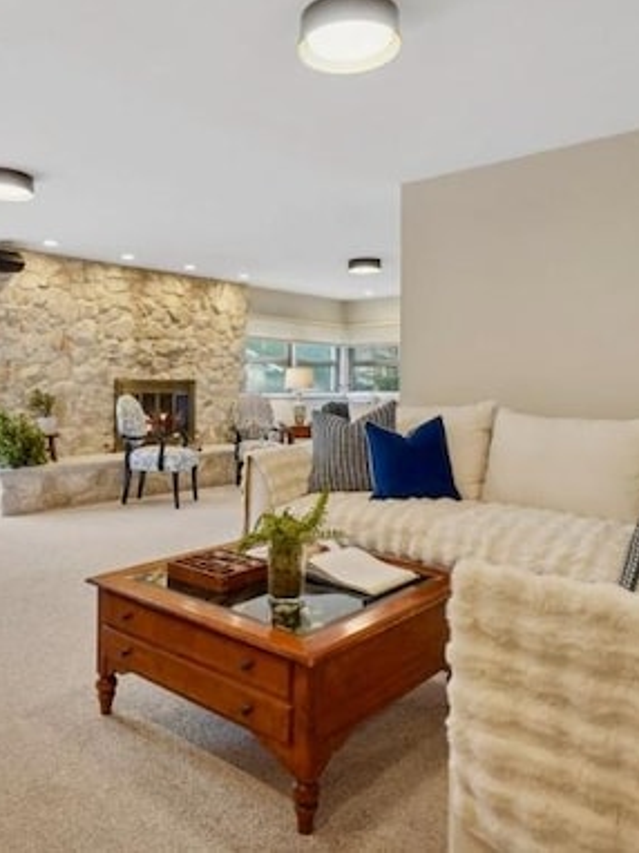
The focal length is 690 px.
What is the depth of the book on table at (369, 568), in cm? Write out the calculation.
Endpoints: (307, 564), (418, 576)
Real size ≈ 36.2 cm
Apparent size = sqrt((418 - 307)^2 + (576 - 564)^2) = 112 px
Distance from the camera = focal length * real size / apparent size = 690 * 36.2 / 112 = 223.0 cm
